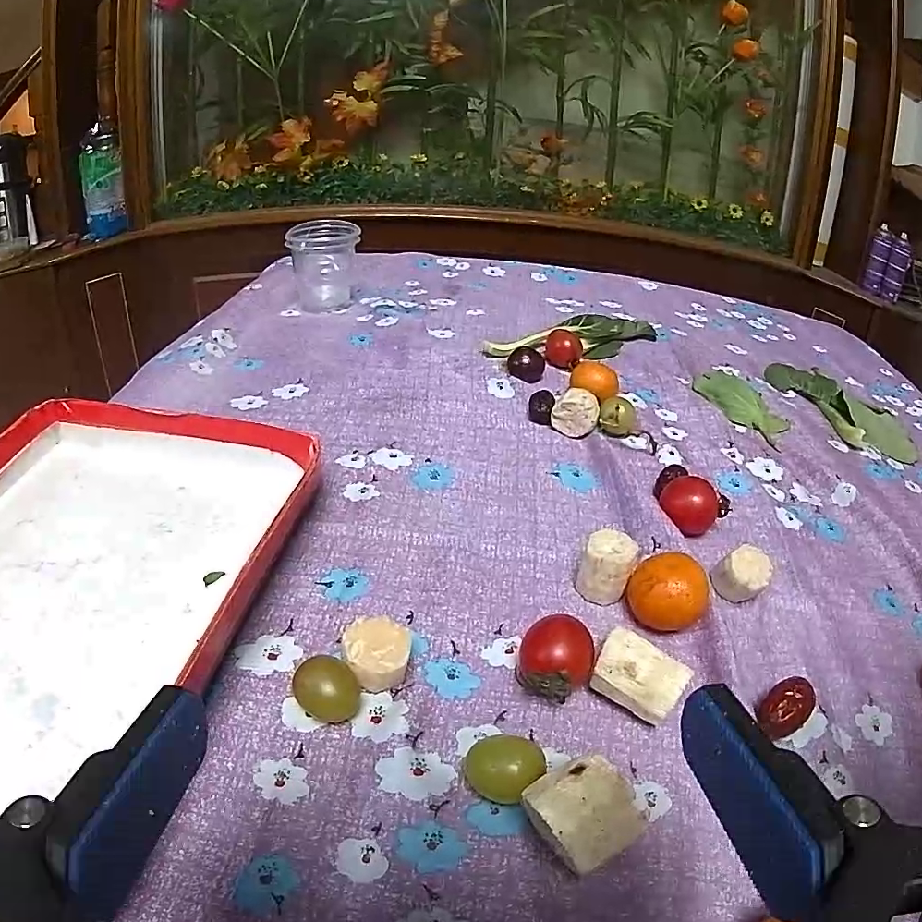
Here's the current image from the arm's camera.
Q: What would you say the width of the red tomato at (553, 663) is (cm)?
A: around 2.8cm
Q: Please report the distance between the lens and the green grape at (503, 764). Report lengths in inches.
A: around 6.7in
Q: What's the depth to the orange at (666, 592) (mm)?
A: around 226mm
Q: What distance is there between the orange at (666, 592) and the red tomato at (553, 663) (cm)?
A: around 6.4cm
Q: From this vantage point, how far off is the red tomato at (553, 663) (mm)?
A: around 199mm
